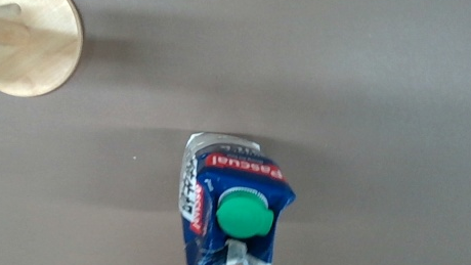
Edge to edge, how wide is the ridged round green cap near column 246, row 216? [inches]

Maybe 1.4 inches.

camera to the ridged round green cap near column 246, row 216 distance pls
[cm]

It's about 25.6 centimeters away.

